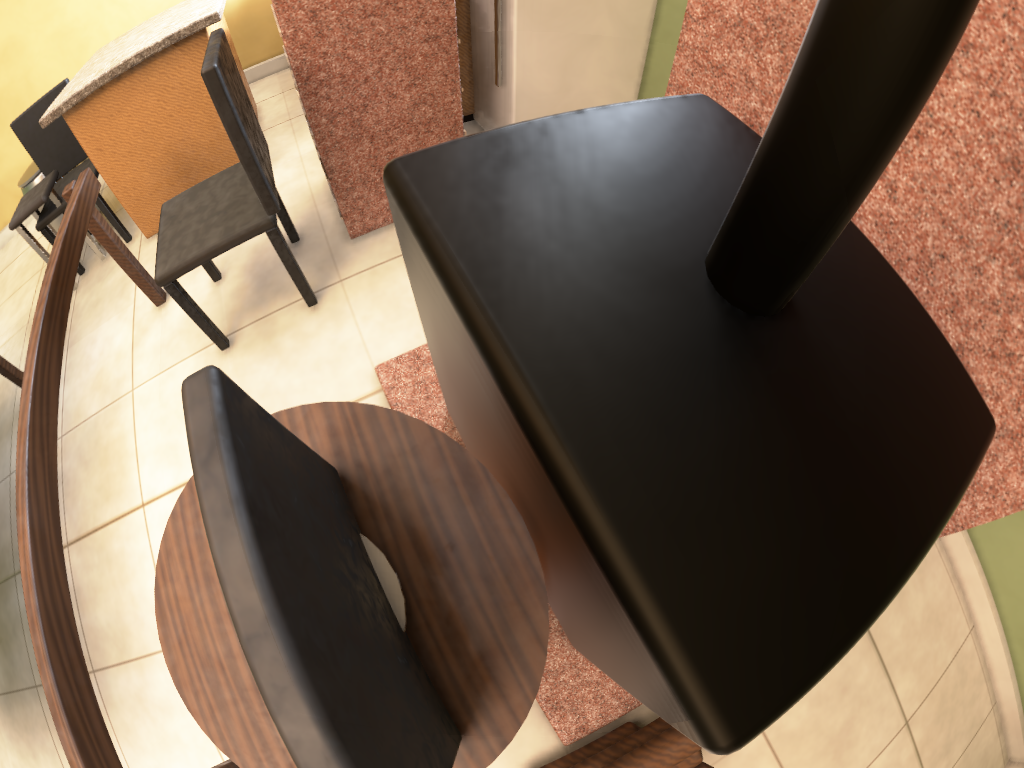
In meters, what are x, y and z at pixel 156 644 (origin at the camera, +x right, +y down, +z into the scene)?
(-1.152, 0.844, 0.955)

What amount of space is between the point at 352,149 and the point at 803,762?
2486 millimetres

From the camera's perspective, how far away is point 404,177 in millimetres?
517

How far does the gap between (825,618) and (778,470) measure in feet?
0.486

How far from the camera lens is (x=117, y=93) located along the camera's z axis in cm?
106.9

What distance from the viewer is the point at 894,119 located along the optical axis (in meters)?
0.195

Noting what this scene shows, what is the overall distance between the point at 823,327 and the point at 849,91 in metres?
0.292

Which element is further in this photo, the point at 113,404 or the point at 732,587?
the point at 113,404

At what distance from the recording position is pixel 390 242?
164.2 cm

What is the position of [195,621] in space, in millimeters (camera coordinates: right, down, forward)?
(-490, 368, 506)

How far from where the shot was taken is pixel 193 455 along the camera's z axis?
0.963ft

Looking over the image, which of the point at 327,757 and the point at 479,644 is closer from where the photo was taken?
the point at 327,757

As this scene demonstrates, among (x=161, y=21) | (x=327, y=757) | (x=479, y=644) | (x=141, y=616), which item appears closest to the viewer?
(x=327, y=757)

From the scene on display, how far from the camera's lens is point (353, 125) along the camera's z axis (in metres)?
1.236

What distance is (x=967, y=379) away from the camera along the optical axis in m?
0.401

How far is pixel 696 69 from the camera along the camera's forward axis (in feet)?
2.619

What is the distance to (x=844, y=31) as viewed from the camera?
0.568 ft

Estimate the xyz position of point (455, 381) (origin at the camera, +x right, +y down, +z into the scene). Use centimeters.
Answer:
(-9.3, -0.4, 73.2)

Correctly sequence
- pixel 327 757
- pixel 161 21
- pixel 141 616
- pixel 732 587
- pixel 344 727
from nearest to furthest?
pixel 327 757 < pixel 344 727 < pixel 732 587 < pixel 141 616 < pixel 161 21

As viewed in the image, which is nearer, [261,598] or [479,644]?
[261,598]

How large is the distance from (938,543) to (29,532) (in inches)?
104.06

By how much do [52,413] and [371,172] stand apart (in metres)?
1.266

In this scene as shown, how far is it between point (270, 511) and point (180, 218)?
4.512 ft
